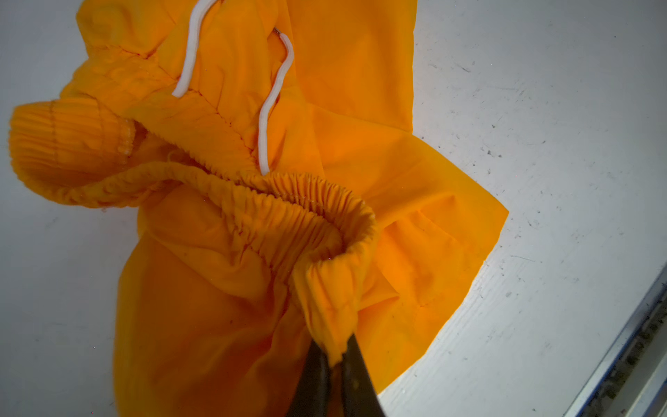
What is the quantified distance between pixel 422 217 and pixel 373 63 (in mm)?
124

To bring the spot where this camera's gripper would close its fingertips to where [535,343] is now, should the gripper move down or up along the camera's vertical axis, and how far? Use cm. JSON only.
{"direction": "down", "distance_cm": 5.1}

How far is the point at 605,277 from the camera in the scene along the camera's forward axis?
0.193 metres

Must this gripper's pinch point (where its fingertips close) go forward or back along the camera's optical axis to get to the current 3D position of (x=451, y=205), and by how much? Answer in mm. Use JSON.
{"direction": "forward", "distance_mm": 75}

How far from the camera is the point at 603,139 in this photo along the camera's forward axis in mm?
216

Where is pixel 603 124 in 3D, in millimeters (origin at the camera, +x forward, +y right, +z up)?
(219, 254, 68)

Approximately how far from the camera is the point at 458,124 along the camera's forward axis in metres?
0.216

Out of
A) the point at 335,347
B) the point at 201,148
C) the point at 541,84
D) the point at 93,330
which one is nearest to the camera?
the point at 335,347

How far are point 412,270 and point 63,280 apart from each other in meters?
0.267

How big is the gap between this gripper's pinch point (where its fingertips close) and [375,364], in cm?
5.6

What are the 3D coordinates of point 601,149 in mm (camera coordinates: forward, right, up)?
(214, 247, 46)

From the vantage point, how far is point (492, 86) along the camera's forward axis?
22.5cm

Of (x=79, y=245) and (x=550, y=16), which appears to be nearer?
(x=79, y=245)

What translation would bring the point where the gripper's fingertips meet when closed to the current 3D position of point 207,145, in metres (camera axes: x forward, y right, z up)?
(0.052, -0.076, 0.084)

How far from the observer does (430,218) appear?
17.0 cm

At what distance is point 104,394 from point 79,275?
0.084m

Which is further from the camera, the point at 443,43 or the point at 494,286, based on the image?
the point at 443,43

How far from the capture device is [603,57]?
9.17 inches

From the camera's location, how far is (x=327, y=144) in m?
0.177

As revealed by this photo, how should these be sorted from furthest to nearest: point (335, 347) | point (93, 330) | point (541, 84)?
1. point (541, 84)
2. point (93, 330)
3. point (335, 347)

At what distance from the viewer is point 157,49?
15.9 cm

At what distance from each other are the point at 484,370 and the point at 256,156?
22.2 centimetres

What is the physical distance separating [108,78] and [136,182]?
70mm

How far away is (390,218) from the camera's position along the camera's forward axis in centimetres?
15.7

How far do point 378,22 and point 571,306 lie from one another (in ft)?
0.874

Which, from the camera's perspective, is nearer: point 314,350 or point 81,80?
point 314,350

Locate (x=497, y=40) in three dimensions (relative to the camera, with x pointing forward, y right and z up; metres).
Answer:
(0.235, 0.166, 0.152)
